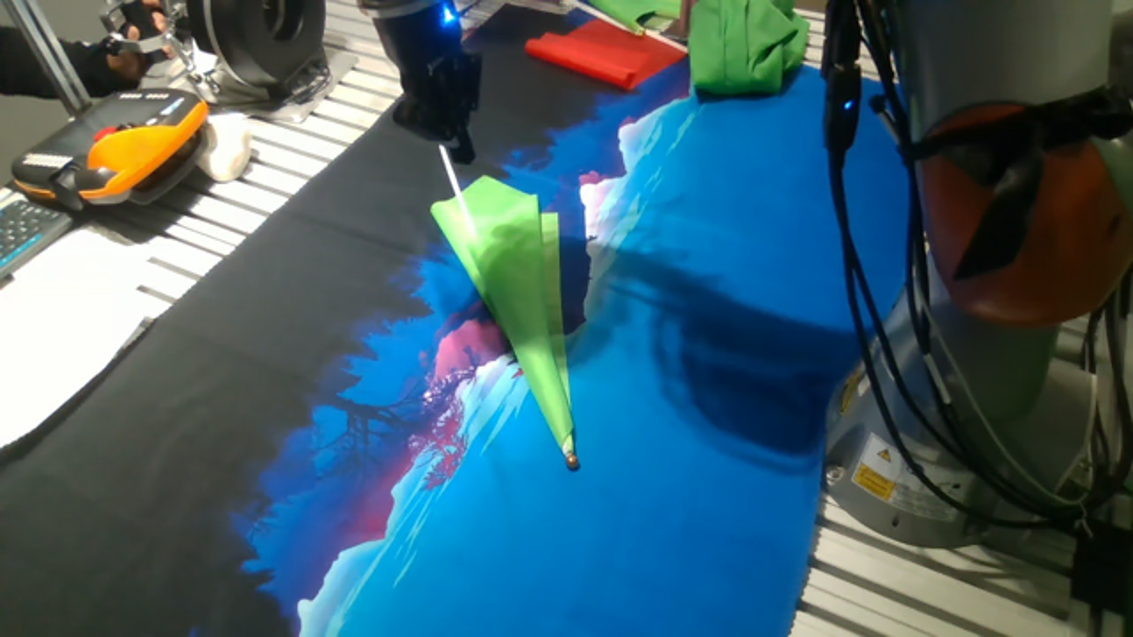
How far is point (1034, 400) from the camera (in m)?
0.640
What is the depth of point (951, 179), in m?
0.494
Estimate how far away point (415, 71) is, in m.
0.732
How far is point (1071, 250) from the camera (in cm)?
46.7
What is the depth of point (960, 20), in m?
0.459
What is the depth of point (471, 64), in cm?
79.8
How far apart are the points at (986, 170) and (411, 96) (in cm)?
48.3
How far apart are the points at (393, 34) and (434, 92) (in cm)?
6.8
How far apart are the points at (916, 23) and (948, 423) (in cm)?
32.9
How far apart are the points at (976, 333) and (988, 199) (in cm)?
9.3
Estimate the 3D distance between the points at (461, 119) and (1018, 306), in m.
0.526
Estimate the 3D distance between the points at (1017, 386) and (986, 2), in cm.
32.3
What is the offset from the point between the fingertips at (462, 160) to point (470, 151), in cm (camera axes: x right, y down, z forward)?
0.8, -0.8, -0.7
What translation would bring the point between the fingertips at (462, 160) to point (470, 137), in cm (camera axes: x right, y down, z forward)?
0.9, -2.0, -1.6
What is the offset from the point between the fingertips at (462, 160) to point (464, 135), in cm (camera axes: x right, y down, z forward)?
0.4, -2.1, -2.0
